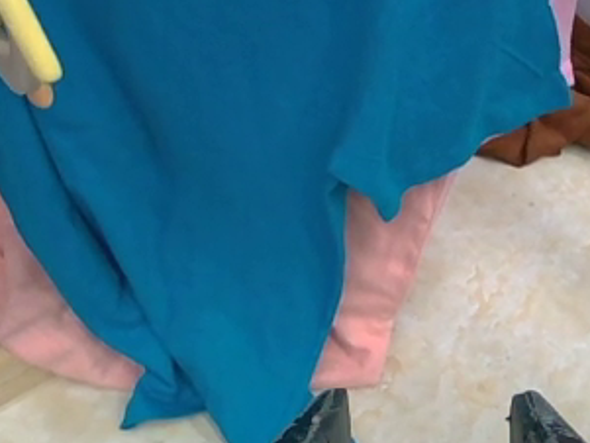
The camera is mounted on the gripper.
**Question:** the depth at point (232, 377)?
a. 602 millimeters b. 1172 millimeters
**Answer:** a. 602 millimeters

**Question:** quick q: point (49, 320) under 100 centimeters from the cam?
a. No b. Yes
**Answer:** b. Yes

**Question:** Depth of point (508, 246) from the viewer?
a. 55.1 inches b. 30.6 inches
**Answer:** b. 30.6 inches

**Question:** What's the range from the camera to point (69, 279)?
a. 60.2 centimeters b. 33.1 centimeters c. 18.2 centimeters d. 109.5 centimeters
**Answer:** a. 60.2 centimeters

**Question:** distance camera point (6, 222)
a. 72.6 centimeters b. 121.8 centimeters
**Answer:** a. 72.6 centimeters

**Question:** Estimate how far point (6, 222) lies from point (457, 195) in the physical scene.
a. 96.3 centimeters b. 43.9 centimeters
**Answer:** b. 43.9 centimeters

